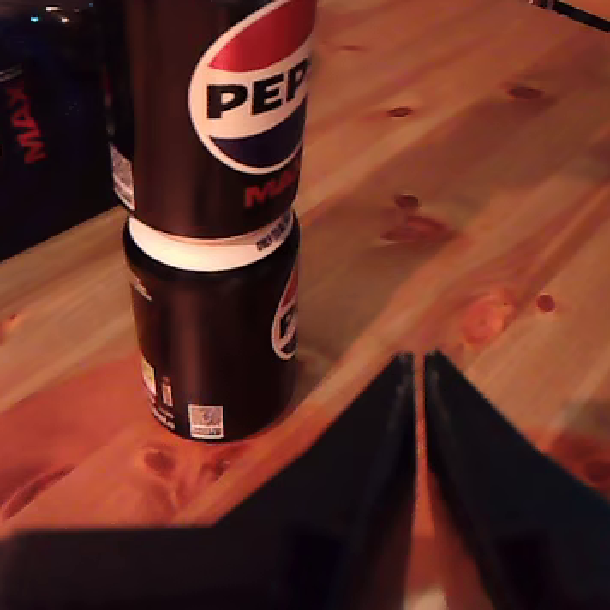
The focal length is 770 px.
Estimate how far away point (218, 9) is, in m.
0.208
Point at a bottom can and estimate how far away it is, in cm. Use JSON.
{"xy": [215, 302], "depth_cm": 27.8}
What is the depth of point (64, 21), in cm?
38.2
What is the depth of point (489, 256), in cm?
44.8
